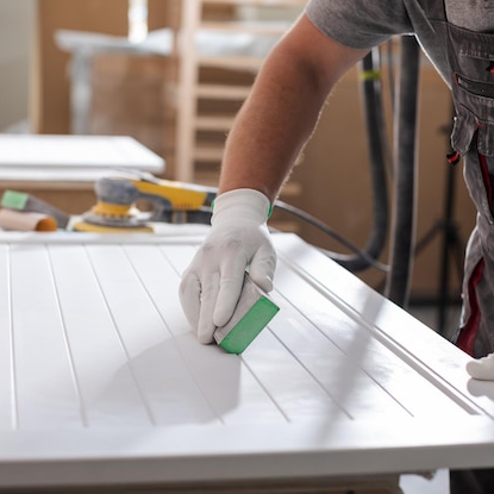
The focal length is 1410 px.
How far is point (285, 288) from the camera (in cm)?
169.3
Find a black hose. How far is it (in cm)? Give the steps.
Position in the image: (404, 174)
Edges: (399, 305), (411, 36)
Span in pixels = √((411 − 399)² + (305 − 36)²) = 269 px
True span ≈ 42.1 cm
Depth = focal length × true span / span in pixels = 1410 × 42.1 / 269 = 220.7 cm
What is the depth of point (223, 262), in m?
1.567
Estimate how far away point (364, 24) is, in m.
1.832
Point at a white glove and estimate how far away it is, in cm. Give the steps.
Position in the image: (227, 261)
Edges: (198, 339), (257, 191)
Span in pixels = √((257 − 198)² + (339 − 191)²) = 159 px
True span ≈ 18.0 cm
Depth = focal length × true span / span in pixels = 1410 × 18.0 / 159 = 159.6 cm
